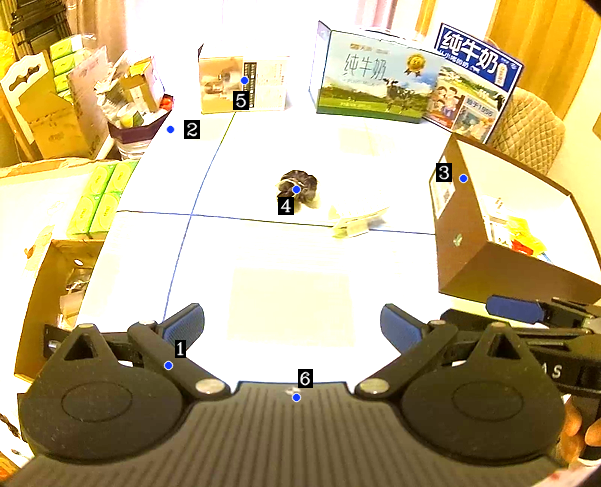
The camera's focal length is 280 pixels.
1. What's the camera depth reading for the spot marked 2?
The depth is 0.504 meters.
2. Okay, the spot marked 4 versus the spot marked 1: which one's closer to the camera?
The spot marked 1 is nearer the lens.
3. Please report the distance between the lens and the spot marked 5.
The depth is 0.499 meters.
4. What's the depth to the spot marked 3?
Depth: 0.338 meters.
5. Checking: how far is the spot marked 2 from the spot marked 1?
Somewhere around 0.553 meters.
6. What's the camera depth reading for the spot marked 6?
Close to 0.057 meters.
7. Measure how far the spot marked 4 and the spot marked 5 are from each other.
About 0.301 meters.
